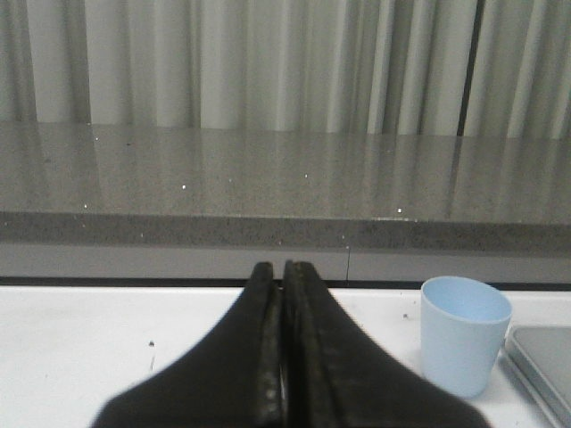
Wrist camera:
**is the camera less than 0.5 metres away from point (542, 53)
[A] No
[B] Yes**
[A] No

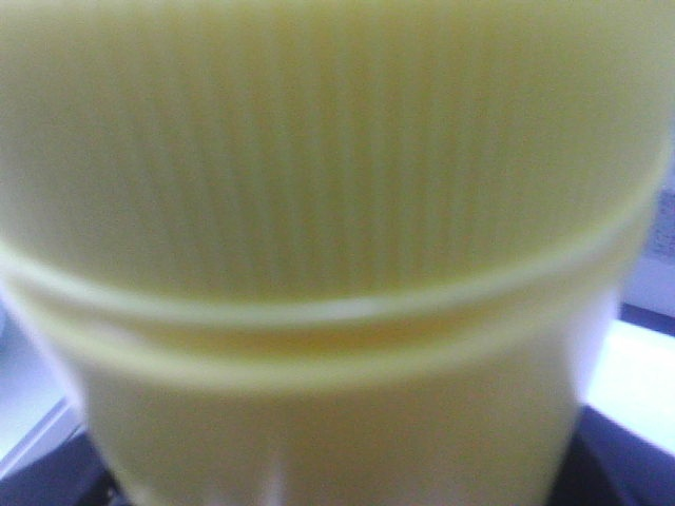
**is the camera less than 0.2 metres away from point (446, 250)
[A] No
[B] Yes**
[B] Yes

